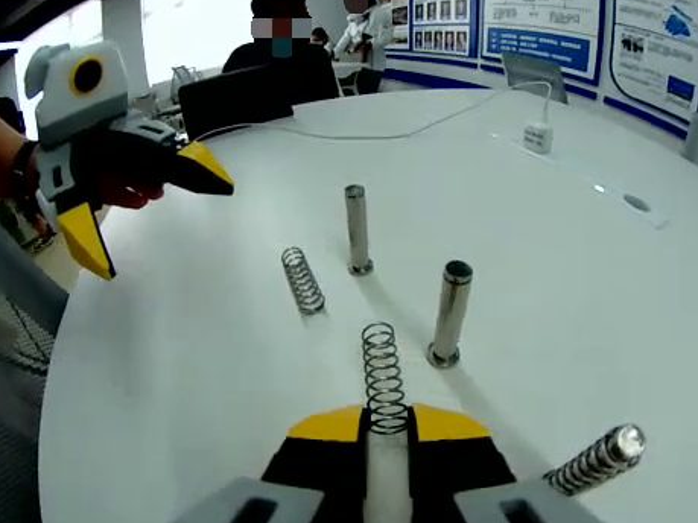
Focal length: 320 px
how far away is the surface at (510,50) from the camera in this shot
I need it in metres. 1.944m.
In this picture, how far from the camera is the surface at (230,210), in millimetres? 297mm.
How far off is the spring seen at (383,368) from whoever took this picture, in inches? 6.0in.
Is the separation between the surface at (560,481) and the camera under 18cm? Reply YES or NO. YES.
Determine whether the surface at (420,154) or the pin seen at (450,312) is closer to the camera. The pin seen at (450,312).
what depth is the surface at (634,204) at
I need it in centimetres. 25.8cm.
